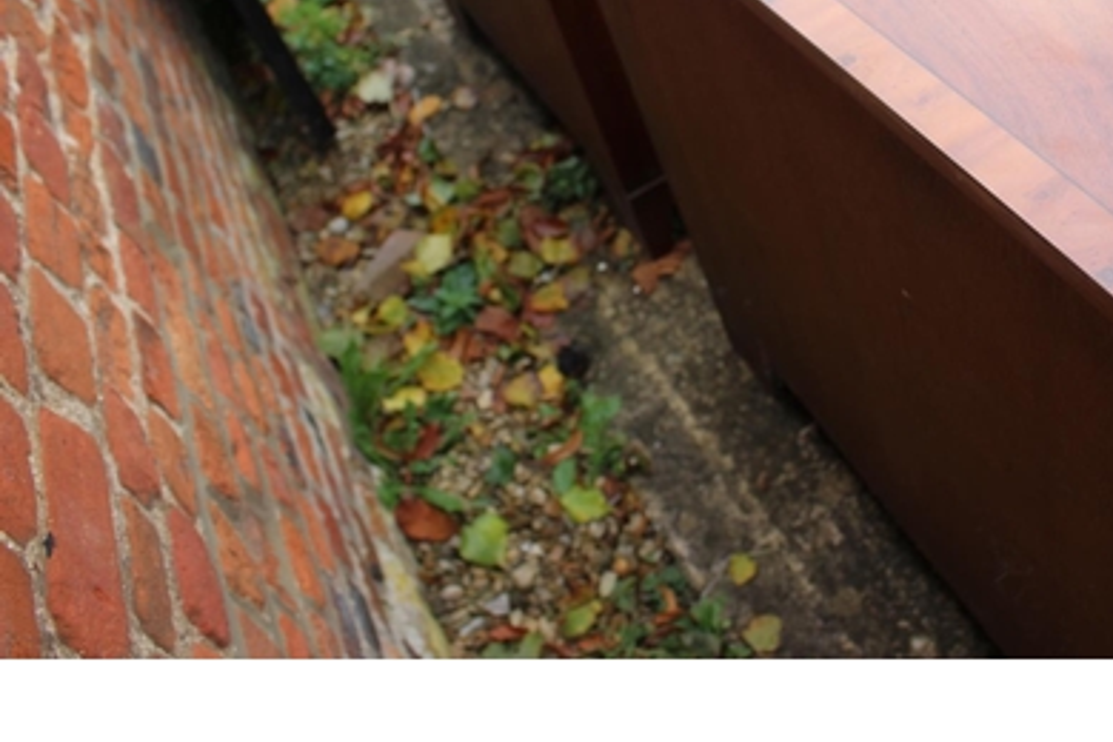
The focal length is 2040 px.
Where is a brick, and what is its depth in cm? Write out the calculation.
Position in the image: (81, 543)
Endpoints: (58, 415), (98, 654)
Apparent size = √((98 − 58)² + (654 − 415)²) = 242 px
Physical size ≈ 16.7 cm
Depth = focal length × physical size / apparent size = 2040 × 16.7 / 242 = 140.8 cm
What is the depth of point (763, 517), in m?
2.132
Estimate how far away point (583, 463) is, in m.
2.227
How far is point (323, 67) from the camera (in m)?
2.873
